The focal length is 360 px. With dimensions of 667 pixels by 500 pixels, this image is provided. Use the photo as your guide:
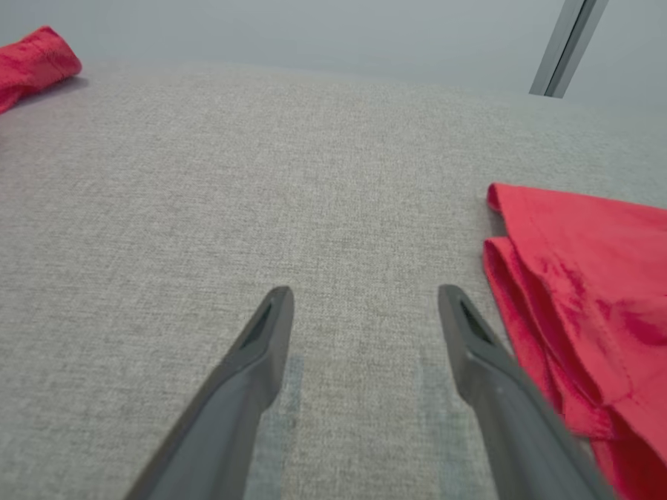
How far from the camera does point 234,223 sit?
0.171 metres

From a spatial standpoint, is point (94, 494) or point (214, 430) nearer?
point (214, 430)

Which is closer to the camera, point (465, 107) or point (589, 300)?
point (589, 300)

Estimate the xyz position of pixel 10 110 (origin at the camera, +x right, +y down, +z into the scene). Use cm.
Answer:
(-21.3, -9.2, 25.8)

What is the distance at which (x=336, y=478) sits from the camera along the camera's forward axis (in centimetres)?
10.1

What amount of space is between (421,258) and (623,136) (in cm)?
23.2

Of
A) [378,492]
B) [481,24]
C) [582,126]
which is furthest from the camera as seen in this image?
[481,24]

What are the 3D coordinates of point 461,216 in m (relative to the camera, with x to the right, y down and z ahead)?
(0.064, -0.017, 0.176)

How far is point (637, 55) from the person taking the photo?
21.16 inches

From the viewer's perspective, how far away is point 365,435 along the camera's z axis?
0.108 metres

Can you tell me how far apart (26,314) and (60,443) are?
0.179 ft

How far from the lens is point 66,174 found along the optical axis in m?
0.200

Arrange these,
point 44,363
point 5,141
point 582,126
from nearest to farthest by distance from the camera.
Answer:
point 44,363, point 5,141, point 582,126

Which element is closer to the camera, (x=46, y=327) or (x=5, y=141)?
(x=46, y=327)

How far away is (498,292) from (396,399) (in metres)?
0.062

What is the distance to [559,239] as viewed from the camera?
0.145 m

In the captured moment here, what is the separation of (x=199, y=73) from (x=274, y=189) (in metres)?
0.187

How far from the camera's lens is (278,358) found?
0.087 m

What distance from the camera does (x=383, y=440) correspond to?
0.107 m

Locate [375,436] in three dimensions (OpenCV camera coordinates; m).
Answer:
(0.013, 0.058, 0.108)

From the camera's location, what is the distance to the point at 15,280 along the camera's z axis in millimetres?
150

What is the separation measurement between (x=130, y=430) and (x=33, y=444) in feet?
0.091

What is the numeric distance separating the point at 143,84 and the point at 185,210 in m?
0.172
